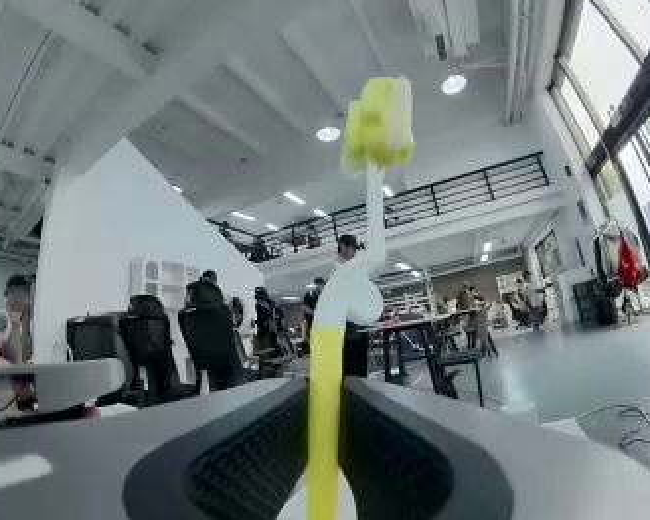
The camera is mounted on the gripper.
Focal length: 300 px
Operator: In this image, is the surface at 253,165 over 4.1 metres away from the camera?
(A) No (B) Yes
Robot: B
Operator: depth from camera for the long brush located at 325,404
(A) 0.2 metres (B) 0.1 metres (C) 0.4 metres
Robot: B
Operator: Who is nearer to the camera, the surface at 194,30 or the surface at 498,384?
(A) the surface at 498,384 (B) the surface at 194,30
Robot: B
Operator: How far from the camera would you say the surface at 166,256 is?
(A) 3.9 metres (B) 0.9 metres (C) 1.8 metres (D) 0.4 metres
Robot: A
